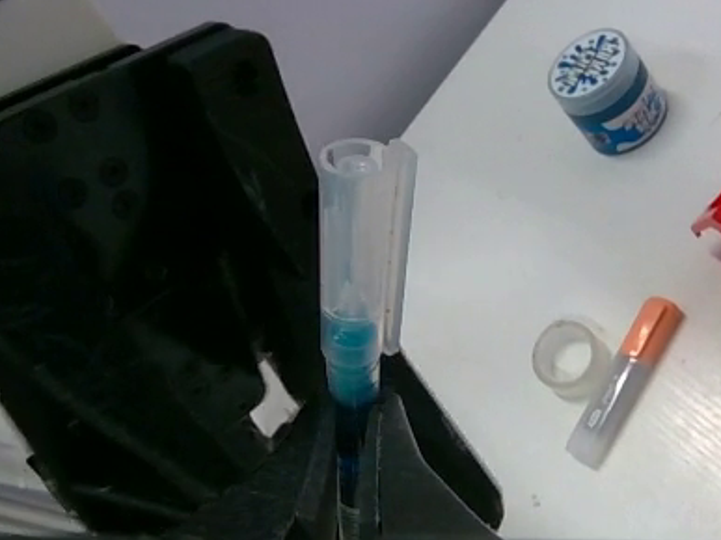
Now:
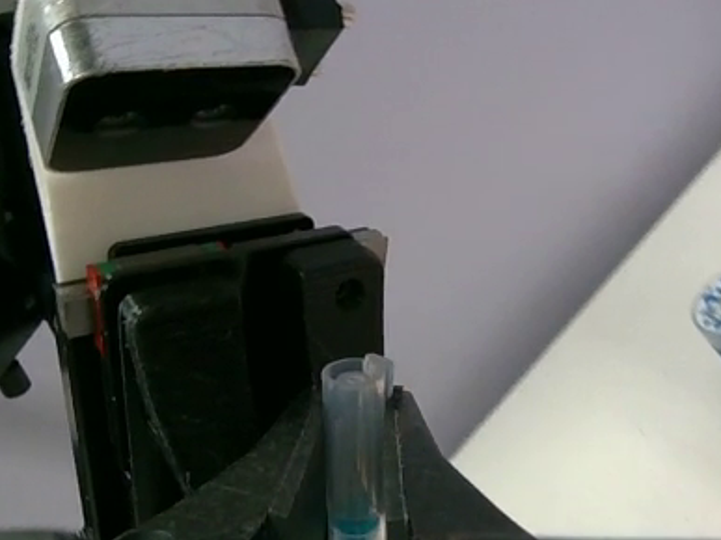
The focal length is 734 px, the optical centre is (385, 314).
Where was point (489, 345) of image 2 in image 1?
[351, 121]
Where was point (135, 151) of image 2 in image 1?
moved
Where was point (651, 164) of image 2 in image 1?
out of view
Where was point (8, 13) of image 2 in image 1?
out of view
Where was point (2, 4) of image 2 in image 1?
out of view
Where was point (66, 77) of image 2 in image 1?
moved
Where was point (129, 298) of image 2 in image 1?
moved
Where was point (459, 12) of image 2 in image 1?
out of view
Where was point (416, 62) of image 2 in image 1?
out of view
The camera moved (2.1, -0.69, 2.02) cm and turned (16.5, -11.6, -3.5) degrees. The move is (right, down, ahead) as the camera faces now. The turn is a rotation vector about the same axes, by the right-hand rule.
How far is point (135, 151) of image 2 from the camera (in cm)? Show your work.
Same point in image 1: it moved, so can't triangulate
Depth ≈ 15.2 cm
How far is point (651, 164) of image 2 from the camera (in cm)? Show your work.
Same point in image 1: out of view, so can't triangulate
Depth ≈ 80.4 cm
